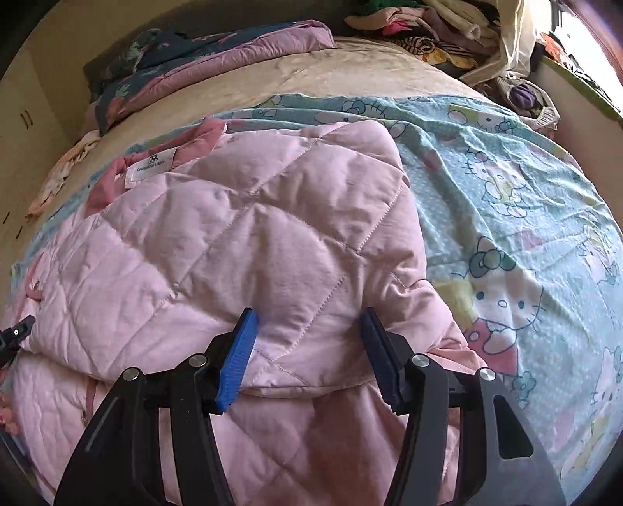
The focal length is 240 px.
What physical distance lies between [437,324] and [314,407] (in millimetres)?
67

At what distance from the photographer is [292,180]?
5.33 inches

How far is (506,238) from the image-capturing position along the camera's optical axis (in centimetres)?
14.7

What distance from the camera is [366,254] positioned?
0.111 m

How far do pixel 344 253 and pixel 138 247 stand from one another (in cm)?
13.7

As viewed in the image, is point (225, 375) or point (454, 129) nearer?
point (225, 375)

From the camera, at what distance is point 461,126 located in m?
0.229

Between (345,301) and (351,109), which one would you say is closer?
(345,301)

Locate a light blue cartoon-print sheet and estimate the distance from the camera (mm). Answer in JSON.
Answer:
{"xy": [506, 175], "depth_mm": 193}

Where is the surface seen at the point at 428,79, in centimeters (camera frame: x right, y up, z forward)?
(28.2, 42.0, 40.2)

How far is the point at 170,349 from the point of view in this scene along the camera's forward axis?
94mm

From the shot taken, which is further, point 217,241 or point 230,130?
point 230,130

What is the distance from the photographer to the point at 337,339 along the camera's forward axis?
0.101 metres

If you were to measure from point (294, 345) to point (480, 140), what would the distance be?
318mm

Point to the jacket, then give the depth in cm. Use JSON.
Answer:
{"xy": [233, 241], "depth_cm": 12.1}

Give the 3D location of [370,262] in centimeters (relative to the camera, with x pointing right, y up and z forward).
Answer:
(2.8, -0.3, 10.9)

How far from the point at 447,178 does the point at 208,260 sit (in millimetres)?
210

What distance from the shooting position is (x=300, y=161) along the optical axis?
14.5 centimetres

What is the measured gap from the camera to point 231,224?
0.128 m
